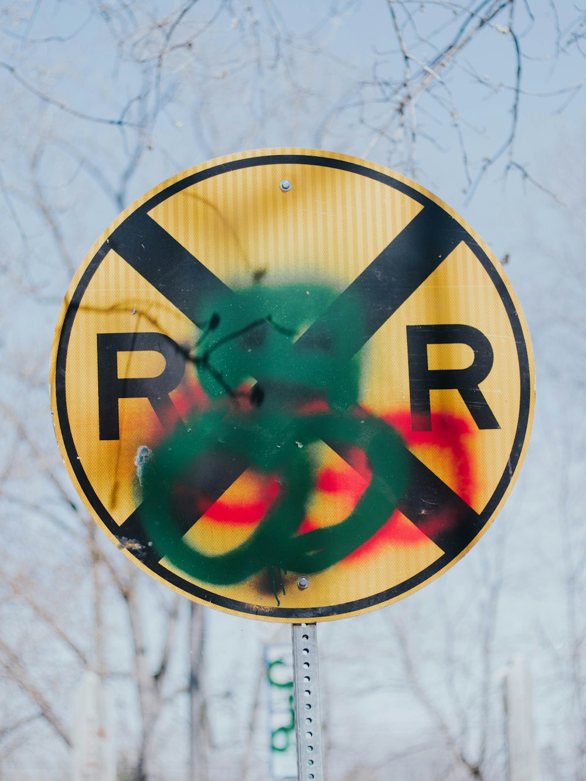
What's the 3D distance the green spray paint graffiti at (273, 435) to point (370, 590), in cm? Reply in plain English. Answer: A string stretched from the green spray paint graffiti at (273, 435) to point (370, 590) would measure 33.6cm.
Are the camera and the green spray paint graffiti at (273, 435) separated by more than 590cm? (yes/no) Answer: No.
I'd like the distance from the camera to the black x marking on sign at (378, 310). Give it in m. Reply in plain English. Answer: In camera coordinates, the black x marking on sign at (378, 310) has a depth of 2.665m.
